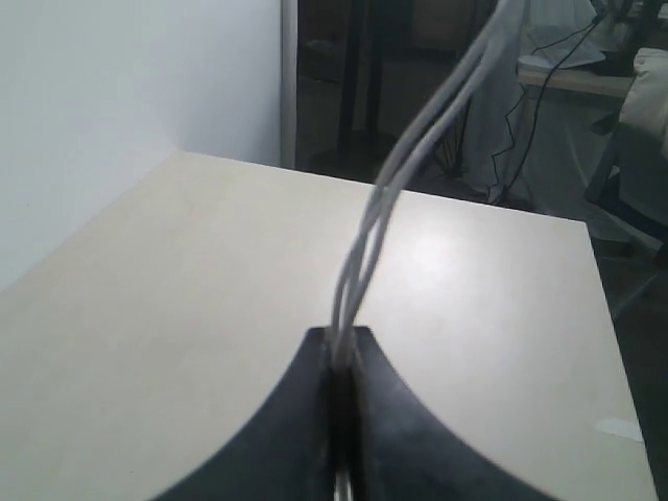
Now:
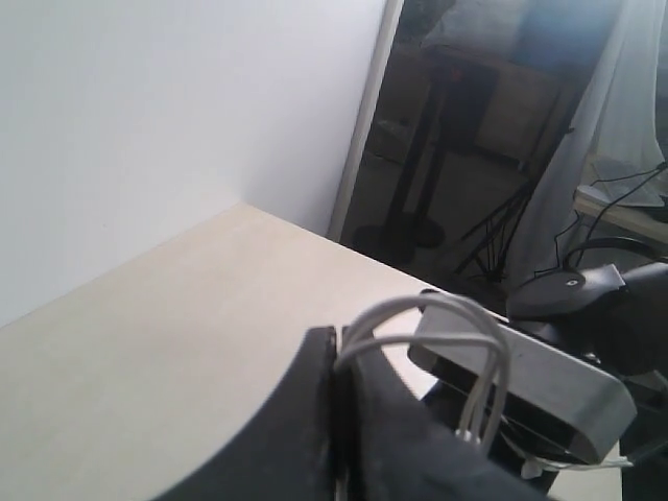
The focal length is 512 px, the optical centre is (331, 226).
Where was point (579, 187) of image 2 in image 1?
[520, 58]
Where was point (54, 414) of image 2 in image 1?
[27, 411]
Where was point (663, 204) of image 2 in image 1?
[604, 57]
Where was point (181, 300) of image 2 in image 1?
[136, 264]
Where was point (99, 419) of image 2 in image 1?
[77, 402]
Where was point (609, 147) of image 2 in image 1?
[541, 14]
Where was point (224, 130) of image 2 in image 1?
[135, 74]
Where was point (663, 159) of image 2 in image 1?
[595, 13]
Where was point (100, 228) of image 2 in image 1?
[23, 208]
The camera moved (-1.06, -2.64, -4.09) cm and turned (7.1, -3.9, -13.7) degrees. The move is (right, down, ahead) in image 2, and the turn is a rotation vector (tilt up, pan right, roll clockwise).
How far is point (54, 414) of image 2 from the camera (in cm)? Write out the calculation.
Match in image 1: (27, 411)
Lens distortion: small
Corrected for the turn = (27, 411) rotated by (-7.1, 3.9, 13.7) degrees = (18, 401)
Shift in x = 18 - 54 = -36 px
Pixels from centre = 18 - 331 = -313 px
Depth = (focal length × move right - pixels from centre × move ahead) / shift = (512 × (-1.06) - (-313) × (-4.09)) / (-36) = (-542.72 - 1280.17) / (-36) = -1822.89 / (-36) = 50.6 cm
